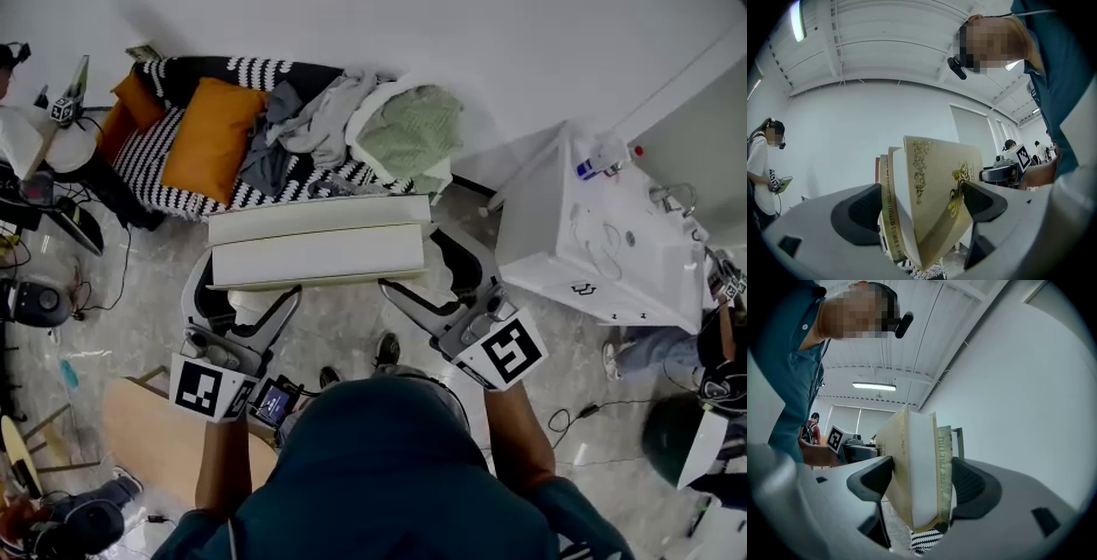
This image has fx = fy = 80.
**Judging by depth only, is pixel (854, 390) nearer to the viewer than pixel (922, 375)? Reply YES or NO.**
NO

**How far apart are pixel (922, 375) and pixel (894, 361) in real space, point to point?**
0.74 m

**Depth estimate for pixel (896, 386), please.**
2.41 m

**What's the as-the-crow-flies distance from pixel (862, 437) to pixel (943, 412)?**
3.50 m

**Camera-to-pixel (943, 412) range?**
1.67 m

**Quick one: depth of pixel (862, 437)?**
3.06 m

**What's the 3D distance pixel (854, 390) to pixel (896, 386)?**
1.78 m

**How far into the scene is pixel (894, 361), counting from the camera?**
1.57 m

